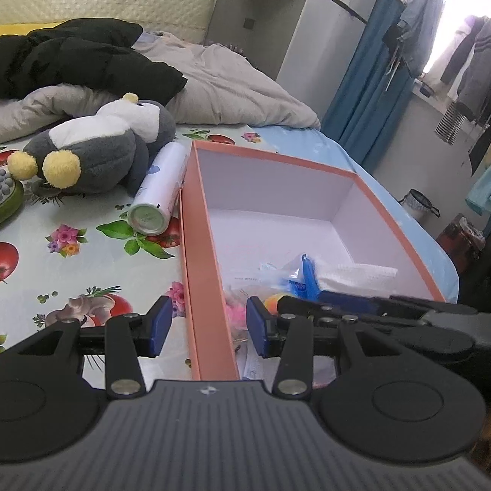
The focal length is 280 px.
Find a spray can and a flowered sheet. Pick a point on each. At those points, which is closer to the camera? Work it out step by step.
Spray can: pixel (157, 188), depth ~ 38.8 cm
Flowered sheet: pixel (33, 234), depth ~ 33.9 cm
Compare the depths: 33.9 < 38.8
Closer to the camera: flowered sheet
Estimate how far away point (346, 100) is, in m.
2.011
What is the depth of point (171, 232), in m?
0.414
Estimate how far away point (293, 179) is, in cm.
44.4
